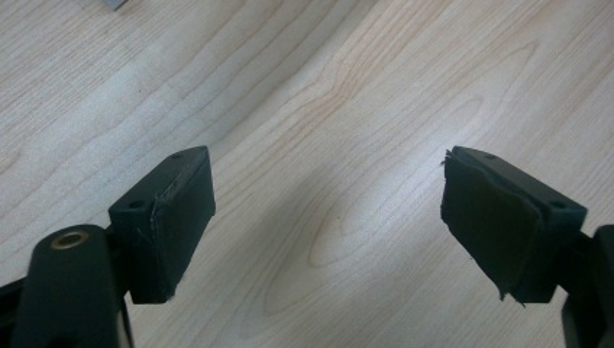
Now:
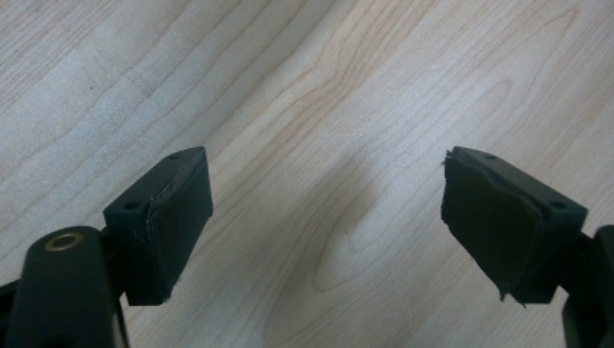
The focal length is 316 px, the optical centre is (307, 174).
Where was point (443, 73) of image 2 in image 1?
[423, 90]
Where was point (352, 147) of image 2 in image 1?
[345, 146]
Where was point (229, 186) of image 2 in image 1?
[243, 172]
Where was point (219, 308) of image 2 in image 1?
[227, 275]
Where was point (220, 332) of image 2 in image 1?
[227, 297]
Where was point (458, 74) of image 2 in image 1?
[436, 91]
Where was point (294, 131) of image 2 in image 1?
[298, 131]
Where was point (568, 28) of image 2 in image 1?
[530, 58]
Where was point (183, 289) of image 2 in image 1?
[198, 257]
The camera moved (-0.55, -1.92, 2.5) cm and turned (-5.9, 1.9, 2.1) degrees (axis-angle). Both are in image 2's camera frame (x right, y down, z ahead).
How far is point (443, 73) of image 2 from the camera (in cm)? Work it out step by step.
Same point in image 1: (423, 90)
Lens distortion: small
Without the rotation = (423, 90) rotated by (5.9, -1.9, -2.1) degrees = (411, 51)
Disparity in x = 411 - 443 = -32 px
Pixels from centre = 411 - 307 = 104 px
Depth = (focal length × move right - pixels from centre × move ahead) / disparity = (316 × (-0.55) - 104 × 2.5) / (-32) = (-173.8 - 260) / (-32) = -433.8 / (-32) = 13.6 cm
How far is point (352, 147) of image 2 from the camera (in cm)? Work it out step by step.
Same point in image 1: (345, 146)
Lens distortion: small
Without the rotation = (345, 146) rotated by (5.9, -1.9, -2.1) degrees = (333, 112)
Disparity in y = 112 - 147 = -35 px
Pixels from centre = 112 - 174 = -62 px
Depth = (focal length × move down - pixels from centre × move ahead) / disparity = (316 × (-1.92) - (-62) × 2.5) / (-35) = (-606.72 - (-155)) / (-35) = -451.72 / (-35) = 12.9 cm
